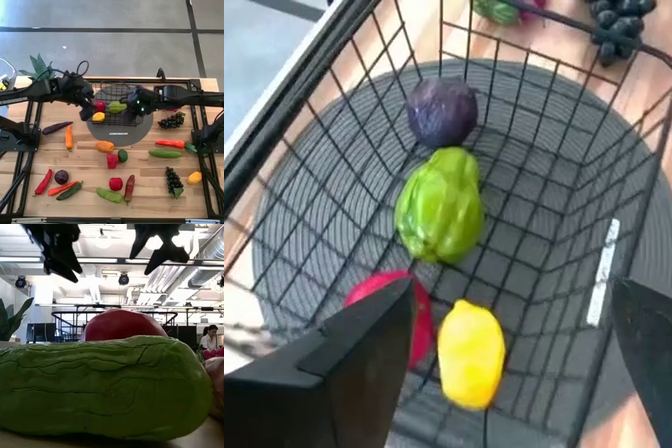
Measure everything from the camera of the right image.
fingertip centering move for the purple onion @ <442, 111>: left: 5 cm / up: 3 cm
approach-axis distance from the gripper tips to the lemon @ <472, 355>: 12 cm
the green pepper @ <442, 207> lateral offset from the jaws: left: 4 cm
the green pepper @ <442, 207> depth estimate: 29 cm
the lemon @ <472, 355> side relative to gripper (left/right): left
